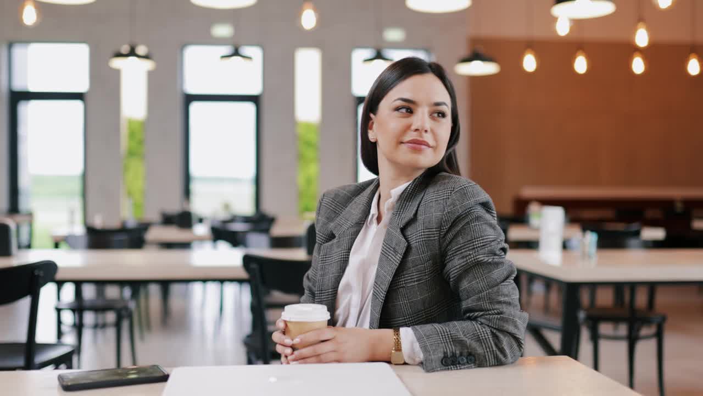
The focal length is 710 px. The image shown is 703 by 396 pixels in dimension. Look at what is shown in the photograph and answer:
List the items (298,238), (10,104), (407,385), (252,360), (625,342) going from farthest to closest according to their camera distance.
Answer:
1. (10,104)
2. (625,342)
3. (298,238)
4. (252,360)
5. (407,385)

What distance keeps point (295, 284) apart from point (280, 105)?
7380mm

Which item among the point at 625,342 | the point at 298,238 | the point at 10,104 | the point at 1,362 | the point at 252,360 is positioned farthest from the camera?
the point at 10,104

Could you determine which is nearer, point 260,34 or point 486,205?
point 486,205

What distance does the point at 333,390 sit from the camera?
104cm

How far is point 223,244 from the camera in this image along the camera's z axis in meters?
8.06

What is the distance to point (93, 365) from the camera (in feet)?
14.3

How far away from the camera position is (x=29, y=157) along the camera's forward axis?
9461mm

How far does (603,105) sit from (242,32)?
552 centimetres

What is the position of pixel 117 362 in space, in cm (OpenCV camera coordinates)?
(-127, 89, 384)

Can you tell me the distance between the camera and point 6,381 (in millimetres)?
1152

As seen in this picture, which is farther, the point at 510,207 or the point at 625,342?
the point at 510,207

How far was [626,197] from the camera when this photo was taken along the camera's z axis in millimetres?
10328

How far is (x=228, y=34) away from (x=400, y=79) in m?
8.45

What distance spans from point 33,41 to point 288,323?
30.5 feet

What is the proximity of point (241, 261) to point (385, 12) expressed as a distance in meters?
7.27

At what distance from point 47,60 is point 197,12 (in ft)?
6.83

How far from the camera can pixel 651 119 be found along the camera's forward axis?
35.4 ft

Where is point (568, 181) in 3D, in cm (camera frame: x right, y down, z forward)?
(329, -25, 1073)

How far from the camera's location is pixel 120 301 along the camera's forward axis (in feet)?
13.6

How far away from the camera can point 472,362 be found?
4.22 feet

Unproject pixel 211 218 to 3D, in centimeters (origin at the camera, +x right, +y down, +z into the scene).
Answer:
(-154, 22, 778)

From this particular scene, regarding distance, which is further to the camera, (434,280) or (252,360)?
(252,360)
